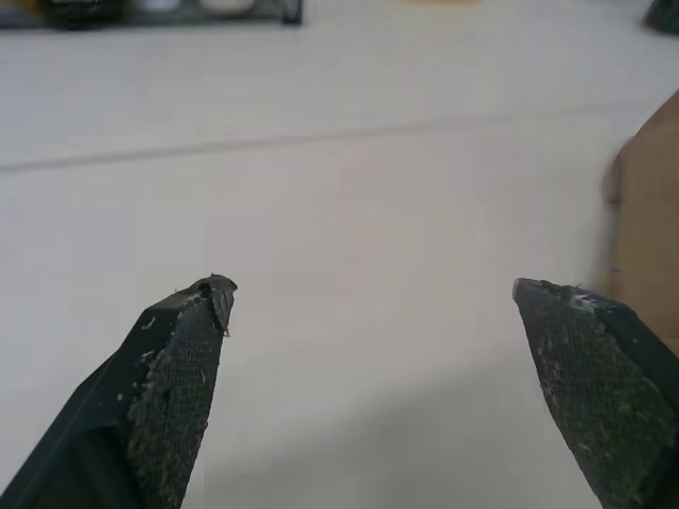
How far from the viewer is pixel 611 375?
2.64 inches

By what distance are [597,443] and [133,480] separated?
0.074 meters

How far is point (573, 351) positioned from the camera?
0.077m

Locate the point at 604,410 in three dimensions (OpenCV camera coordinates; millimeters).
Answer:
(44, 26, 69)

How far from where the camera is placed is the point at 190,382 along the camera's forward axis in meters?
0.075

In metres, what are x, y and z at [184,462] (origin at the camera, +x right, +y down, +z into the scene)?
(-0.027, 0.036, 0.071)

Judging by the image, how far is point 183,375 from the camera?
0.236 ft

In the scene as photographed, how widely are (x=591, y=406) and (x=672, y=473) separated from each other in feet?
0.050

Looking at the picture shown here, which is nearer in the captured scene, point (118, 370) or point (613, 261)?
point (118, 370)

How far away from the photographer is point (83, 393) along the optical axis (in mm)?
61

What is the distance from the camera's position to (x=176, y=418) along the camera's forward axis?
0.226ft

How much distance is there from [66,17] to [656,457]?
18.50 inches

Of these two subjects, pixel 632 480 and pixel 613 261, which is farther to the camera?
pixel 613 261

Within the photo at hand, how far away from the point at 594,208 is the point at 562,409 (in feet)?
0.617

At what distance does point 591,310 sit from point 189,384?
0.073m

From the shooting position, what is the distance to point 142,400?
59 millimetres

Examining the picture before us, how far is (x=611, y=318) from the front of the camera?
7.1 cm

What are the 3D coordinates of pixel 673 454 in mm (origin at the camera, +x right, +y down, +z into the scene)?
(46, 27, 57)

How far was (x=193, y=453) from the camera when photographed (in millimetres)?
76

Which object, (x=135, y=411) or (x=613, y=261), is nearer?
(x=135, y=411)

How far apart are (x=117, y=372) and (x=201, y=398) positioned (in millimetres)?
22
